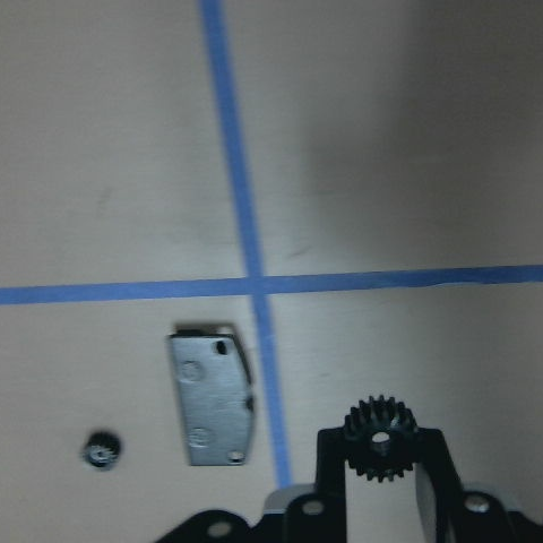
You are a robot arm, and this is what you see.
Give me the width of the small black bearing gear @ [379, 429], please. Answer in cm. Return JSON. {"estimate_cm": 2.1}
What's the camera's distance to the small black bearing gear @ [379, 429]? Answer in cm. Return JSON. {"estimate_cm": 15.0}
